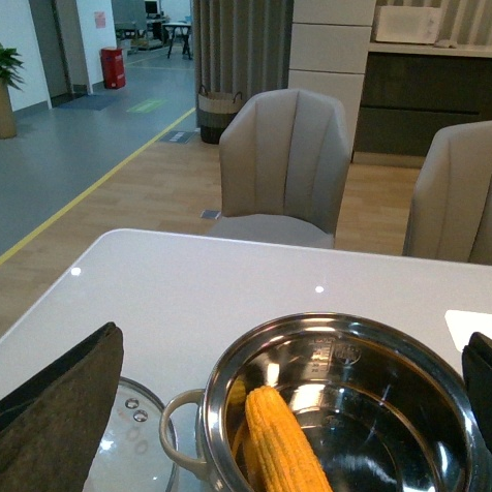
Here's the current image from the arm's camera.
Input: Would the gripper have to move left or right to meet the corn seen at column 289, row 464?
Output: right
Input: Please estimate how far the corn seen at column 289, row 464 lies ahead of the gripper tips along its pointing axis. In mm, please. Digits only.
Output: 120
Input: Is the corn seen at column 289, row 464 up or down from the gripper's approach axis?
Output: down
